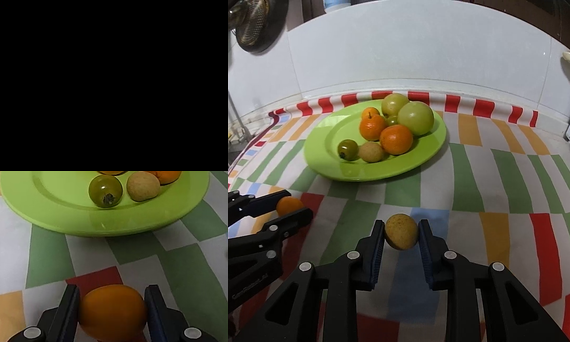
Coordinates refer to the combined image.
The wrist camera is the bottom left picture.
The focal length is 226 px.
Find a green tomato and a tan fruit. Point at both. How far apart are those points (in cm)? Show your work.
Green tomato: at (105, 191), depth ≈ 17.8 cm
Tan fruit: at (143, 185), depth ≈ 18.4 cm
Gap in the image plane ≈ 3.2 cm
Depth gap = 18.4 - 17.8 = 0.6 cm
Total distance = √(gap in the image plane² + depth gap²) = √(3.2² + 0.6²) = 3.3 cm
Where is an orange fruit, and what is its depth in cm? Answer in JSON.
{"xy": [112, 316], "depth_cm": 10.0}
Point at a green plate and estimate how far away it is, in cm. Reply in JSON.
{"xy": [48, 174], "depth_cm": 22.5}
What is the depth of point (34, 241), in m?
0.17
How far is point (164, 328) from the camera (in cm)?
8.0
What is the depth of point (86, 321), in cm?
10.3
